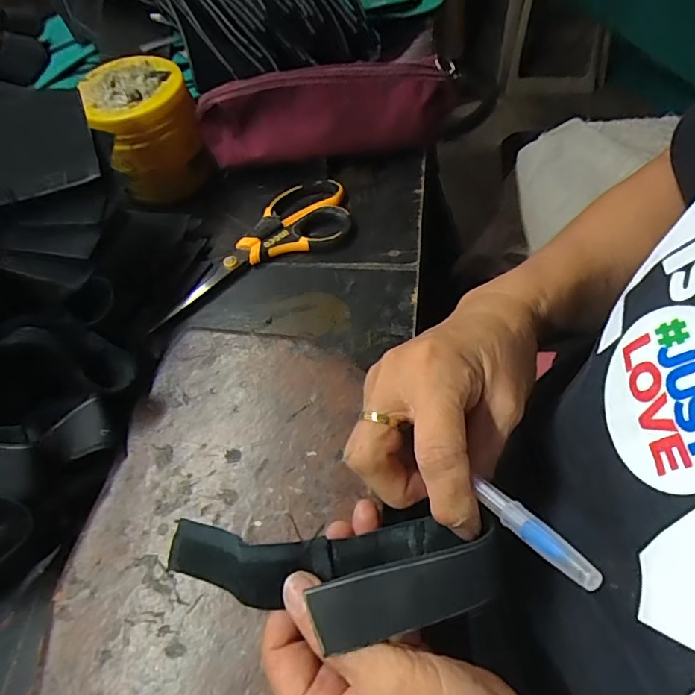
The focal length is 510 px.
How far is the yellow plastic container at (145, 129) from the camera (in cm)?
46.2
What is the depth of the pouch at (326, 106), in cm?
45.4
